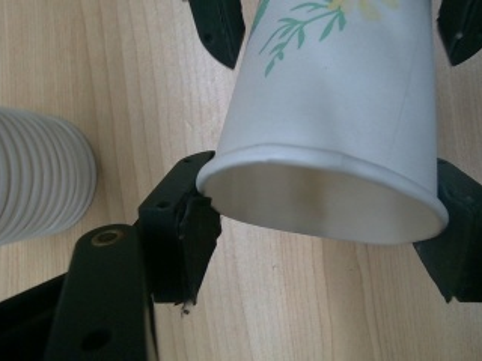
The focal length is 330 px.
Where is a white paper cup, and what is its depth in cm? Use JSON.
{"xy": [32, 155], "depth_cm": 15.4}
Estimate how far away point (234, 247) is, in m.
0.182
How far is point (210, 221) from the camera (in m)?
0.089
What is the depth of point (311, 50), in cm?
6.3
